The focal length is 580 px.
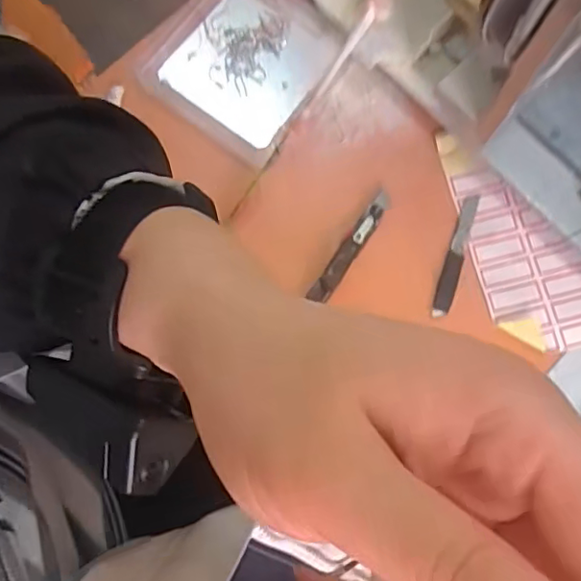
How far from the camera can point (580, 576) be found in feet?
0.352

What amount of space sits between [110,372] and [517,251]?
0.831 ft

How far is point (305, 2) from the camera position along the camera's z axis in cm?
38.6

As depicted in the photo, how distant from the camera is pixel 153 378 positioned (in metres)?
0.215

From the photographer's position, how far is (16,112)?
0.217 metres

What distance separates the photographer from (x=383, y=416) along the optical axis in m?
0.122

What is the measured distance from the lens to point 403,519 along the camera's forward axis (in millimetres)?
112

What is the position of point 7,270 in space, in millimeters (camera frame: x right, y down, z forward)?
(-100, -7, 205)

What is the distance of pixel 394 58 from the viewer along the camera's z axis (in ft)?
1.158

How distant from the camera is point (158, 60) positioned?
375 mm

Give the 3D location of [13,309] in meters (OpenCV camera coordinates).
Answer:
(-0.102, 0.007, 0.214)

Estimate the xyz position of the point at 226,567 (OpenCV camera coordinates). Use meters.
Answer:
(-0.035, 0.150, 0.316)

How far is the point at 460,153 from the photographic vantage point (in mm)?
362
